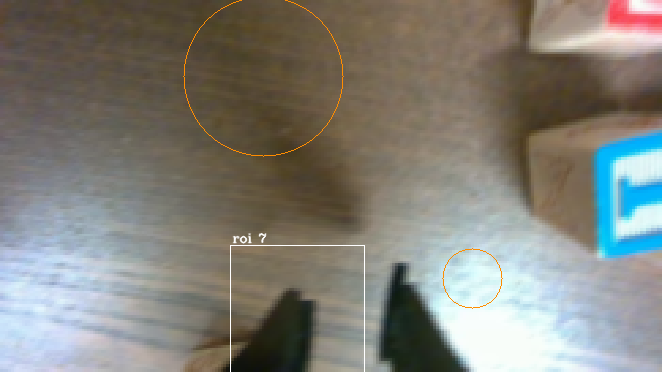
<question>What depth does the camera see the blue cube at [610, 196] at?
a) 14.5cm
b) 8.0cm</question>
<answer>b</answer>
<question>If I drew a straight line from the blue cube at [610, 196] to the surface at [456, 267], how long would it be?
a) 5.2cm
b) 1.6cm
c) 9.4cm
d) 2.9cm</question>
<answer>a</answer>
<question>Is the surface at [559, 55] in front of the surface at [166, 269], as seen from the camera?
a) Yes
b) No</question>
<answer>a</answer>
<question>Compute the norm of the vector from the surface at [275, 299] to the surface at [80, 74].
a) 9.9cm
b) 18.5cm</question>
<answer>a</answer>
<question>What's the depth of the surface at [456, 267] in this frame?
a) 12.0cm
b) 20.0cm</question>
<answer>a</answer>
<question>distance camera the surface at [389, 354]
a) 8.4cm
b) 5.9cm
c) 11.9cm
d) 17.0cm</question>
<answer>a</answer>
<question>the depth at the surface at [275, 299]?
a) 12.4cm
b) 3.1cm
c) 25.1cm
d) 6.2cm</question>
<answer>a</answer>
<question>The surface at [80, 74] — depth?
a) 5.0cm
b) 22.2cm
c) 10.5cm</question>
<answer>c</answer>
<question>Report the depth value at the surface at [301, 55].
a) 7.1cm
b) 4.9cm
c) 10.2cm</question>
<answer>c</answer>
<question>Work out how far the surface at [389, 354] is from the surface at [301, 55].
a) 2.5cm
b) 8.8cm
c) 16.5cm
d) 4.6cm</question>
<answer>b</answer>
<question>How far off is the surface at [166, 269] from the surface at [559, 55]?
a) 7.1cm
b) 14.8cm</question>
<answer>b</answer>
